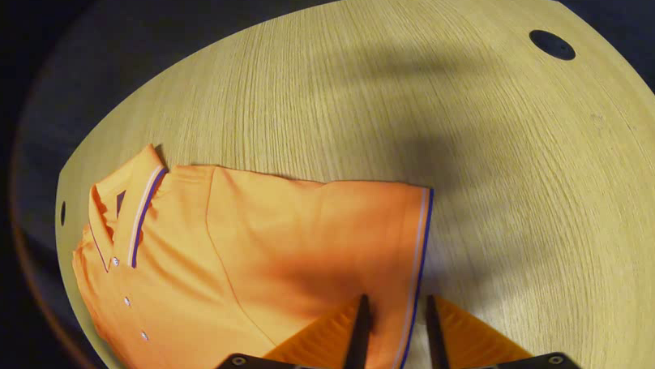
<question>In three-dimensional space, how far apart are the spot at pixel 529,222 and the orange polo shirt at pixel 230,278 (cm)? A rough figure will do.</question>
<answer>21 centimetres</answer>
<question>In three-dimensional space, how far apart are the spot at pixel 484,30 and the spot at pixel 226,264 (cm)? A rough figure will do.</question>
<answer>32 centimetres</answer>
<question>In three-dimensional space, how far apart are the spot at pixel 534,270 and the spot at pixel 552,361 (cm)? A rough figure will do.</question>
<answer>10 centimetres</answer>
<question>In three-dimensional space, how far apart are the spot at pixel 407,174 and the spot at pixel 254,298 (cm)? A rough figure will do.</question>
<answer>14 centimetres</answer>
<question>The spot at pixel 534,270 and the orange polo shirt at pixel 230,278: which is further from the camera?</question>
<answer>The orange polo shirt at pixel 230,278</answer>
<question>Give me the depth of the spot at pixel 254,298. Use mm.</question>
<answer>162 millimetres</answer>
